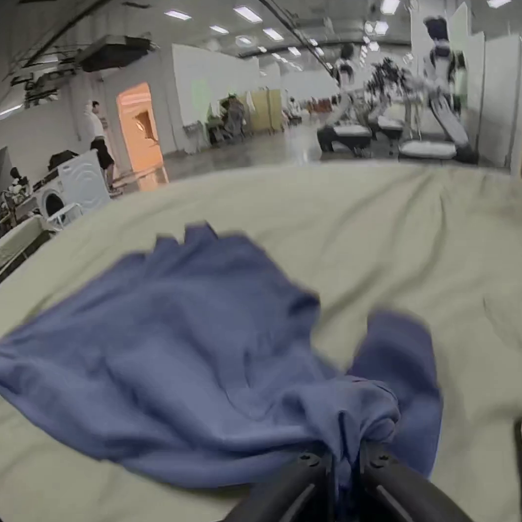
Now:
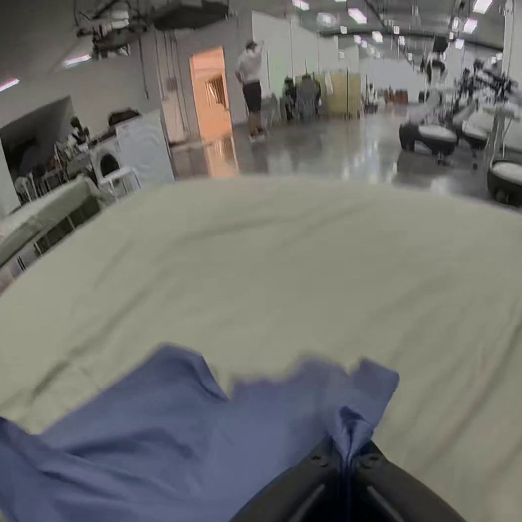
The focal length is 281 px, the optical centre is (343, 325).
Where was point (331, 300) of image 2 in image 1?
[228, 220]
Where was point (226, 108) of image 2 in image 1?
[155, 140]
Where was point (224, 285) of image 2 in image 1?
[161, 231]
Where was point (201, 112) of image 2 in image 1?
[131, 147]
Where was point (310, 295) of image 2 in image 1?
[216, 221]
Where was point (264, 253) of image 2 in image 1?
[188, 212]
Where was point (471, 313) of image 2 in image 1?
[323, 207]
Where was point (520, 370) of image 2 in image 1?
[355, 224]
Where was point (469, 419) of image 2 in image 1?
[309, 245]
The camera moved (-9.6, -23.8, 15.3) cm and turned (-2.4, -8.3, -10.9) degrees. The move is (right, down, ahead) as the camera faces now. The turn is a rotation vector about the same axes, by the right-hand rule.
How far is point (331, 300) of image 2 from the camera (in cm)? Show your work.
Same point in image 1: (228, 220)
Lens distortion: too large to triangulate
Estimated depth ≈ 38.2 cm
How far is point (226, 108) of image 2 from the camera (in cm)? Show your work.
Same point in image 1: (155, 140)
Lens distortion: too large to triangulate
Estimated depth ≈ 549.7 cm
